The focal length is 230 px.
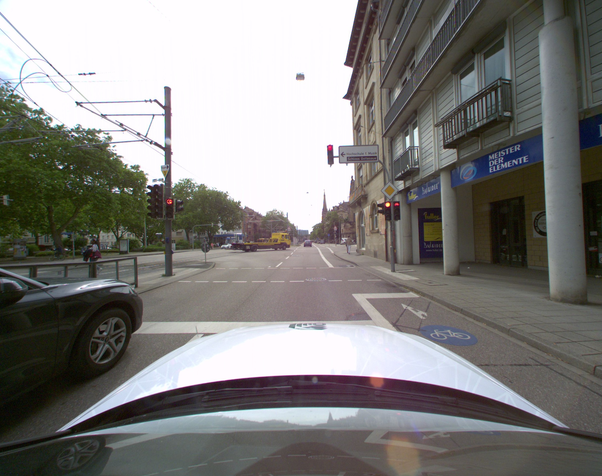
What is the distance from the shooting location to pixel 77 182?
2764 centimetres

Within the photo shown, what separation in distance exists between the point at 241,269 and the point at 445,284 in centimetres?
909

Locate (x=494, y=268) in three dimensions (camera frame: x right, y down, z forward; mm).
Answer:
(7951, 1241, 9222)

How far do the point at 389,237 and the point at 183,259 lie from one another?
16469 millimetres

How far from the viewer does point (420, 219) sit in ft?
39.9

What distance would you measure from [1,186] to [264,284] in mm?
32298

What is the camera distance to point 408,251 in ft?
39.1

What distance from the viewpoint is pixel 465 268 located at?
9.46m

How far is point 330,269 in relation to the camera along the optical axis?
446 inches

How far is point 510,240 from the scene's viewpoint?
10257mm

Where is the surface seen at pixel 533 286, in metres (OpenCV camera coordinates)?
(6.10, 1.26, 5.90)

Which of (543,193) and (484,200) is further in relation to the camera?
(484,200)

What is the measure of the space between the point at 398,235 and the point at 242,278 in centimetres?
847

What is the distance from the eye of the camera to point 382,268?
36.7 feet

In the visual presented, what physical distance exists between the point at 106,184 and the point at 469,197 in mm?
41111

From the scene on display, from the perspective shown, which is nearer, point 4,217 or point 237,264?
point 237,264

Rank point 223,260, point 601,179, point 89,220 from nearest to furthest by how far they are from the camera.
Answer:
point 601,179, point 223,260, point 89,220

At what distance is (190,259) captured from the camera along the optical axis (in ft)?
64.8

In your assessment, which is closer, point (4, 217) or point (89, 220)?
point (4, 217)

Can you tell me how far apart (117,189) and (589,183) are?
50599 mm

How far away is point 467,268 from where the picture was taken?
31.8 ft

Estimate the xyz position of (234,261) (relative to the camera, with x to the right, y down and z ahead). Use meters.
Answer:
(-4.96, 1.71, 16.83)

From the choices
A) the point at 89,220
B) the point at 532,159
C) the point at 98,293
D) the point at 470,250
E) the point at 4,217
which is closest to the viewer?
the point at 98,293
